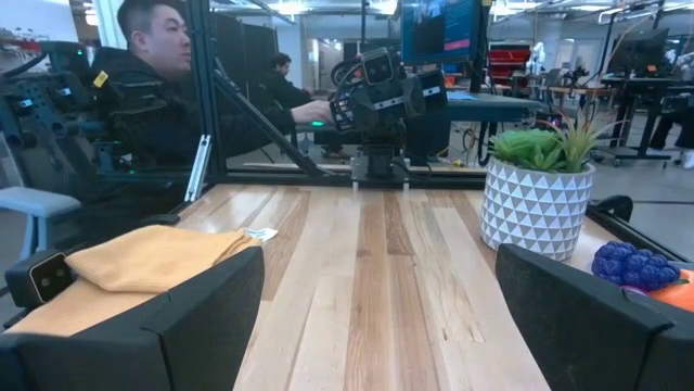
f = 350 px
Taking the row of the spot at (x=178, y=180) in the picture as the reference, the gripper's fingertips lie below it.
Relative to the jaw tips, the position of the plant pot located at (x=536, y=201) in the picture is higher.
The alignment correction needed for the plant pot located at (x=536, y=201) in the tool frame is 22.4 cm to the right and 10.2 cm down.
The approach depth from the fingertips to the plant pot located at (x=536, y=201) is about 31.5 cm.
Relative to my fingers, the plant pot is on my right.
